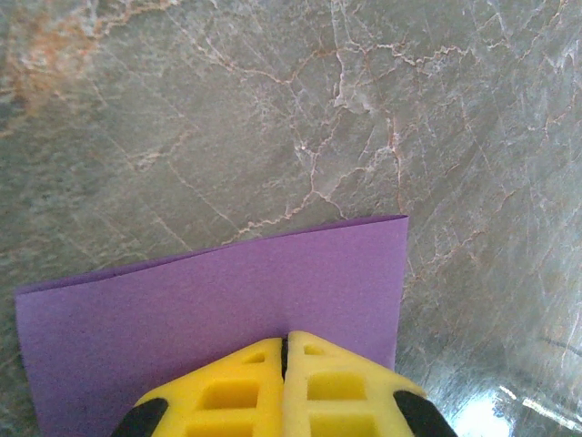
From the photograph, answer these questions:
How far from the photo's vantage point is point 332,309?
99mm

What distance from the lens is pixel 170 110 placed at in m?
0.068

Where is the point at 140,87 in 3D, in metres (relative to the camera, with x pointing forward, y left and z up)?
(0.064, 0.026, 0.024)

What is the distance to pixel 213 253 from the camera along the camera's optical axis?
77 mm

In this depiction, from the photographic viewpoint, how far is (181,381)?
6.7cm

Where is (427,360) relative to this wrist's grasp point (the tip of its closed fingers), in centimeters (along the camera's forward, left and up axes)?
(4.4, -5.3, -2.0)

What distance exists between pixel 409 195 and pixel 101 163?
0.089m

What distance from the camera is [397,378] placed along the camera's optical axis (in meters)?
0.067

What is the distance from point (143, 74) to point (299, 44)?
0.037 meters

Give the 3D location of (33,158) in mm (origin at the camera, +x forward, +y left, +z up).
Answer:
(57, 41, 10)

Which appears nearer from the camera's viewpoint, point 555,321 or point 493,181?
point 493,181

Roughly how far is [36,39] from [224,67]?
0.104 feet

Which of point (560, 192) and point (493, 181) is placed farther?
point (560, 192)

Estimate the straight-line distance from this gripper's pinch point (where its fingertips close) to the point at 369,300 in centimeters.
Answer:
2.9

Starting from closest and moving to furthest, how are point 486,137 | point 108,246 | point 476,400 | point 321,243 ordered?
point 108,246
point 321,243
point 486,137
point 476,400

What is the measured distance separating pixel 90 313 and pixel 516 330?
7.92 inches

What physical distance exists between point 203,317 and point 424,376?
10.2 centimetres

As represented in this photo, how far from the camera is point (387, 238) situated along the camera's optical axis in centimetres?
10.7

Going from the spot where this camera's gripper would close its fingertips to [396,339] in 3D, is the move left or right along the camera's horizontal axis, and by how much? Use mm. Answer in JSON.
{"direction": "right", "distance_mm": 36}

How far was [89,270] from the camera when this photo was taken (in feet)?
0.211

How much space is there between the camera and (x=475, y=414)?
171 millimetres

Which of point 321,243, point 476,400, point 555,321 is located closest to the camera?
point 321,243

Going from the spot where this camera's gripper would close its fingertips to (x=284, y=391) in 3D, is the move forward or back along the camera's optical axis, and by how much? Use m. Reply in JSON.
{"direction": "back", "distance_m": 0.030}

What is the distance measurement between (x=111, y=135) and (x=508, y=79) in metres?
0.146

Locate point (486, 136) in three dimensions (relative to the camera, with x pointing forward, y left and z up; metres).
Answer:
(0.136, -0.076, 0.032)

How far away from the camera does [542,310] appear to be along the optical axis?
0.201 metres

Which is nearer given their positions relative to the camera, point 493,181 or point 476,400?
point 493,181
